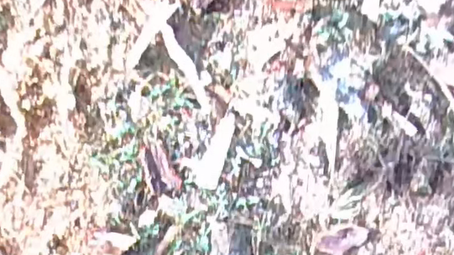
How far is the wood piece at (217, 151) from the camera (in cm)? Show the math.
Opposite edges: (230, 113), (201, 188)
Actual span ≈ 14.1 cm
Span in the image = √((230 − 201)² + (188 − 113)²) = 80 px
Focal length ≈ 570 px
Distance from the camera = focal length × actual span ÷ span in the image = 570 × 14.1 ÷ 80 = 100.5 cm
